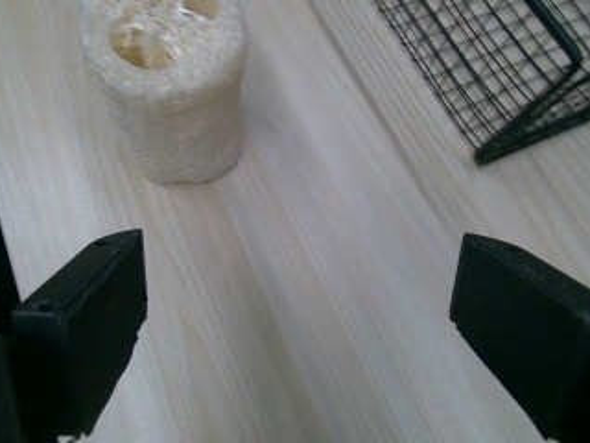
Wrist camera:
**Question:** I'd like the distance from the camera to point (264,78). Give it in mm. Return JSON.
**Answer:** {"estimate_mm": 229}

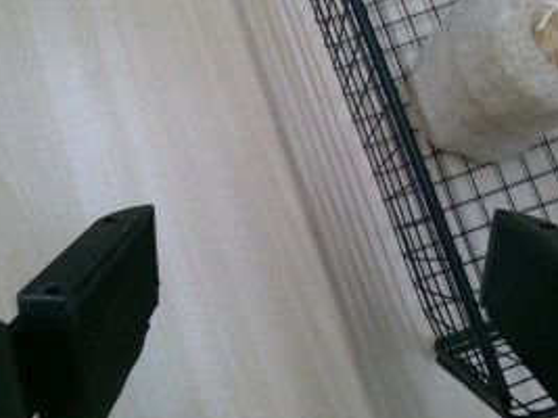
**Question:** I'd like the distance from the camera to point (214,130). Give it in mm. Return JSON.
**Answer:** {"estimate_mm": 217}

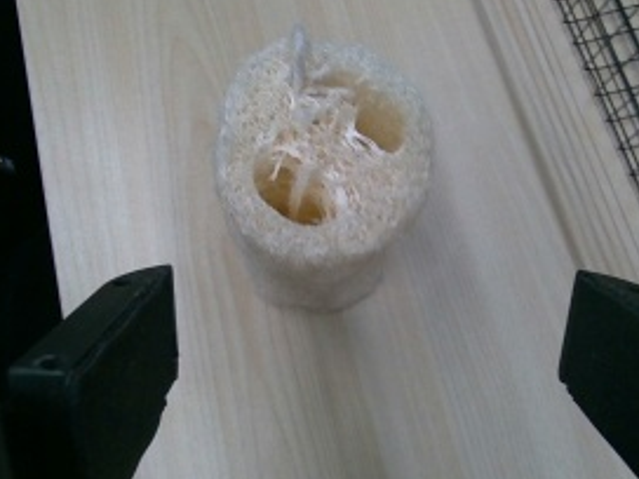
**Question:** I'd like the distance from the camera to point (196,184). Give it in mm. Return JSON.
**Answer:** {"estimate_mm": 215}

